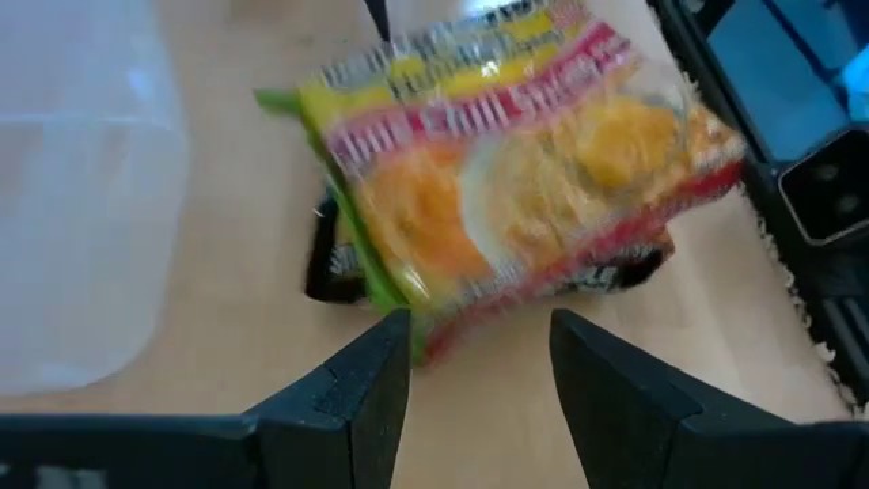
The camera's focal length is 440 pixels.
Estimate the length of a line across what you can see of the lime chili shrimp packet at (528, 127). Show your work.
Physical span ≈ 11.5 cm
Edge pixels: (350, 224), (650, 62)
Span in the image = √((650 - 350)² + (224 - 62)²) = 341 px
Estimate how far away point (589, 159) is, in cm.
13.0
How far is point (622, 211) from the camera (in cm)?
12.9
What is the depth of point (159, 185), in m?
0.185
